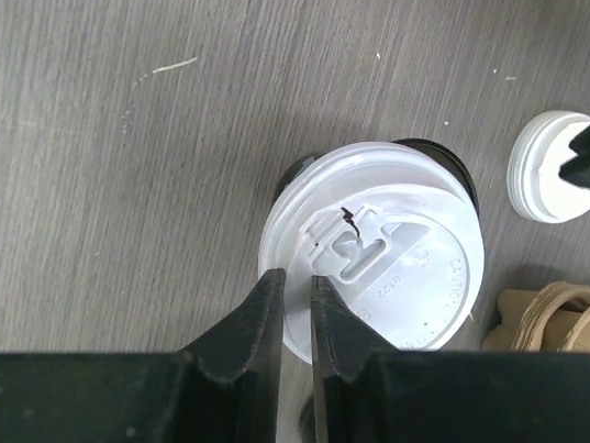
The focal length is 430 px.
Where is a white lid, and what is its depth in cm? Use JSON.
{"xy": [410, 276], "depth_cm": 16.1}
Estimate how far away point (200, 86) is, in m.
0.230
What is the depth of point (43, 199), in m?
0.212
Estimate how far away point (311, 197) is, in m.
0.153
